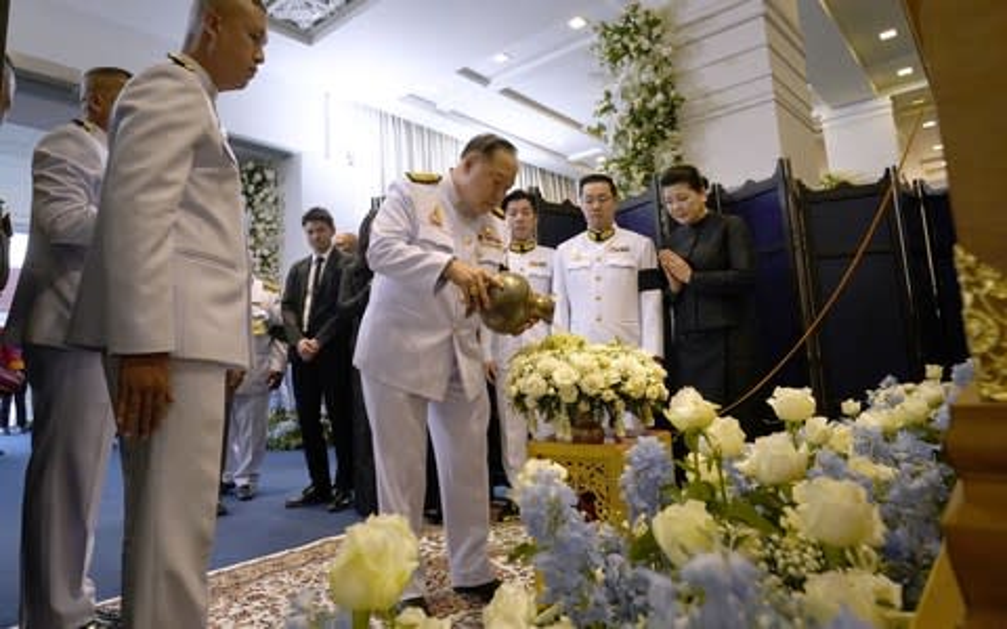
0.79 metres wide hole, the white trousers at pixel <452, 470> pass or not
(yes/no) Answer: yes
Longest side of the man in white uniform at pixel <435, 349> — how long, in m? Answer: about 1.60 metres
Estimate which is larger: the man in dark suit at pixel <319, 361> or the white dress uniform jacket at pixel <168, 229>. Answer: the man in dark suit
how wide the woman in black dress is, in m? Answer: about 0.41 metres
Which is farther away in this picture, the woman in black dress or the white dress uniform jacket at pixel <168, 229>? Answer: the woman in black dress
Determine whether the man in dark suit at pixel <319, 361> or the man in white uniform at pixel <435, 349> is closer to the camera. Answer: the man in white uniform
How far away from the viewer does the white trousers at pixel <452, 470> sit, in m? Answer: about 2.75 metres
